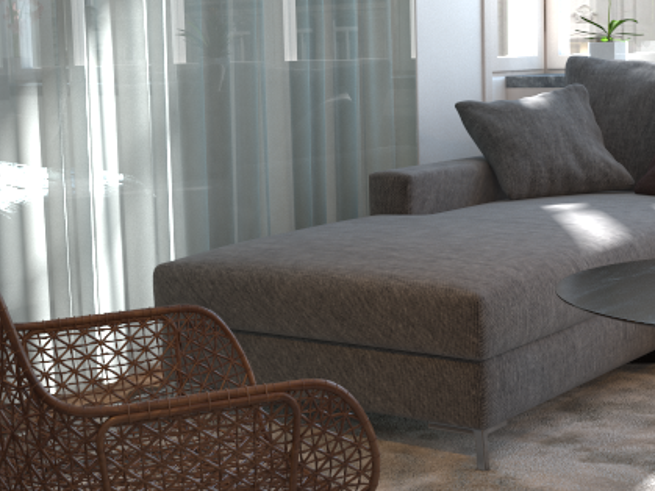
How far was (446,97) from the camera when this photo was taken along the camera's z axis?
497 centimetres

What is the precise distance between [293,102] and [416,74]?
712 mm

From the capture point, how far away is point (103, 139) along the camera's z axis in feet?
11.9

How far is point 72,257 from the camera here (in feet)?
11.6

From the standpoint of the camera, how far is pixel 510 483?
2912 mm

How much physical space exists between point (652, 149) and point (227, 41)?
1486mm

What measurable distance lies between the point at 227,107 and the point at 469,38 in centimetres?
139

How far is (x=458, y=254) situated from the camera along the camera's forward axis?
330 centimetres

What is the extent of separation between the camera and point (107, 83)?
11.8 ft

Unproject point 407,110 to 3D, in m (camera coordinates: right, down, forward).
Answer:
(0.28, -0.47, 4.77)

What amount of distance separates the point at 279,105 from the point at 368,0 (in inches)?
22.9

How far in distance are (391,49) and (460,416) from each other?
194 cm

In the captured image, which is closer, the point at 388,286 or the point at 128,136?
the point at 388,286

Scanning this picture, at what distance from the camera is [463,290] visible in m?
3.00

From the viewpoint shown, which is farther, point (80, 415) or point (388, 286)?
point (388, 286)

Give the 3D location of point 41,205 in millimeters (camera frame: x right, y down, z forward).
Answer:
(-713, -99, 3455)

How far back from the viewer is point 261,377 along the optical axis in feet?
11.0

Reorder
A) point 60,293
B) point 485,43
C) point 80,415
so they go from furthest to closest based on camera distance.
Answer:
1. point 485,43
2. point 60,293
3. point 80,415

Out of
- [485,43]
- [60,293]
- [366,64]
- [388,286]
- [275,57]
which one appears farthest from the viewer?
[485,43]

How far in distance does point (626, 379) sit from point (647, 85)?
125 cm

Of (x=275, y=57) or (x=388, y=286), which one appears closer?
(x=388, y=286)

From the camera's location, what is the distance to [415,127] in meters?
4.81

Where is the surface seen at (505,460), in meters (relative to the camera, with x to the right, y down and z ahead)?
(0.40, 0.48, 3.08)
